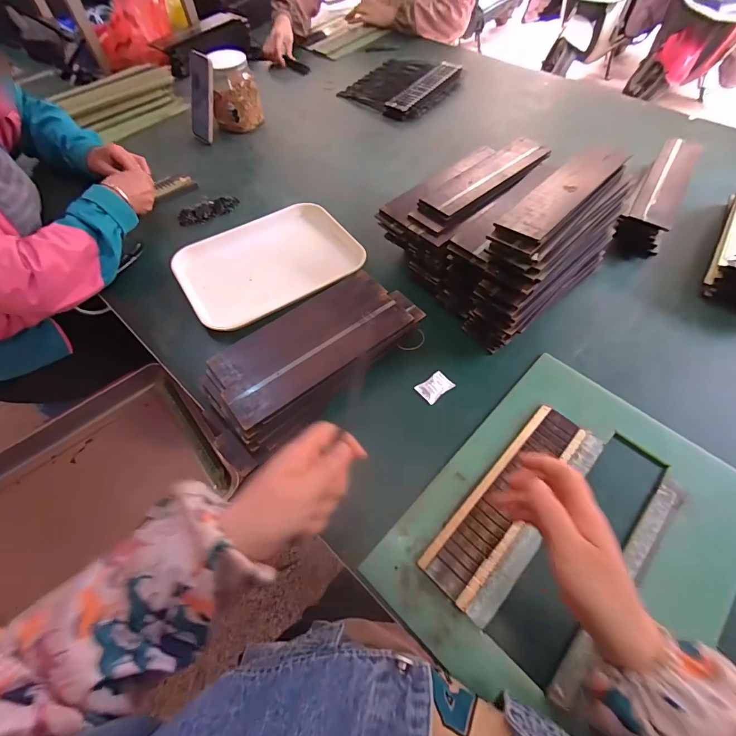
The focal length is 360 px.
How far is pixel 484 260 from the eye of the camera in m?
0.50

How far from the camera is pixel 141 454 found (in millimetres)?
783

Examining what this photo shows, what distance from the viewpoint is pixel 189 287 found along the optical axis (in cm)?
60.7

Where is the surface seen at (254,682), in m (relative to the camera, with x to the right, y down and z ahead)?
(-0.073, 0.203, 0.235)

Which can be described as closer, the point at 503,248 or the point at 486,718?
the point at 486,718

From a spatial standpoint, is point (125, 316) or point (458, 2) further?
point (458, 2)

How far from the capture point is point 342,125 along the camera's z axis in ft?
2.96

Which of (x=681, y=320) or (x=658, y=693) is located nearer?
(x=658, y=693)

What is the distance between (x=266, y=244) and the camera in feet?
2.20

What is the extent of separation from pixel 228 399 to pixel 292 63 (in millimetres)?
1111

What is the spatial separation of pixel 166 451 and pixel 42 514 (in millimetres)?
239

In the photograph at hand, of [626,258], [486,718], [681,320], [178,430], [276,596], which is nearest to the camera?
[486,718]

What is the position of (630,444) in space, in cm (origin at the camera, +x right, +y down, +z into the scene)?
(33.8, 9.8, 47.0)

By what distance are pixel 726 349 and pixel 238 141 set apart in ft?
3.42

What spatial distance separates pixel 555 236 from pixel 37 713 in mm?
616

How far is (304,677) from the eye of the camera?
22.8cm

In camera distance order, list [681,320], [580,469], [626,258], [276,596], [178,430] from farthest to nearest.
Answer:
1. [276,596]
2. [178,430]
3. [626,258]
4. [681,320]
5. [580,469]

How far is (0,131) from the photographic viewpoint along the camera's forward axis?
706 millimetres

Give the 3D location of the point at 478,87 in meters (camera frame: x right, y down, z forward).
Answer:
(0.283, -0.717, 0.933)

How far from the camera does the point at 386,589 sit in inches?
15.22

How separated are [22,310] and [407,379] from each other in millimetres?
578

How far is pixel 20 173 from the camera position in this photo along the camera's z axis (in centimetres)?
68.9

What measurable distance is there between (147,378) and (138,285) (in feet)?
0.93
